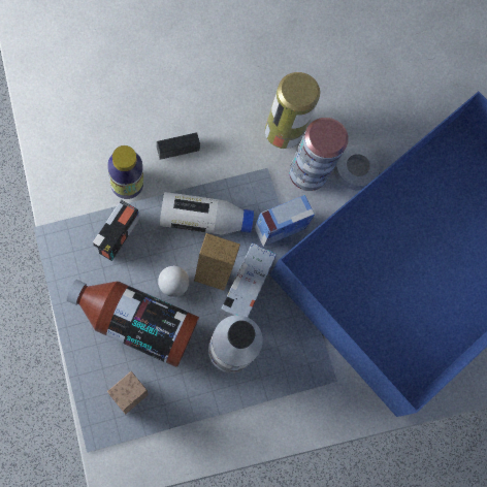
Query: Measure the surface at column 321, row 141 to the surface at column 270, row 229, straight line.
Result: 126 millimetres
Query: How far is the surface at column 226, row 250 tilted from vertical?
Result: 90 degrees
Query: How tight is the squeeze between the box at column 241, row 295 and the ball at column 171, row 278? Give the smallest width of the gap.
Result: 50 millimetres
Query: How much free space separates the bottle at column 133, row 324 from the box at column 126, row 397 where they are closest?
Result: 30 millimetres
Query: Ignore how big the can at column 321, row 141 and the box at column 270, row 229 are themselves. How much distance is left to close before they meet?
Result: 31 millimetres
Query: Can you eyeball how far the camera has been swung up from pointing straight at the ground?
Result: 16 degrees
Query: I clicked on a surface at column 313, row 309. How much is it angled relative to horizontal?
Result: 90 degrees
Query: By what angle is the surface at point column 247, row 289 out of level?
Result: 0 degrees
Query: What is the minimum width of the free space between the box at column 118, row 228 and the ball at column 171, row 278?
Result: 65 millimetres
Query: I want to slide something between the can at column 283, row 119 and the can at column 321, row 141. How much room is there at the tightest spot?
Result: 16 millimetres
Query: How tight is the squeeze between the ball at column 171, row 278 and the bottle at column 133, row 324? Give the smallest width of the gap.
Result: 14 millimetres
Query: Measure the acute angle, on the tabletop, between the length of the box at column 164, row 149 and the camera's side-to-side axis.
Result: 15 degrees
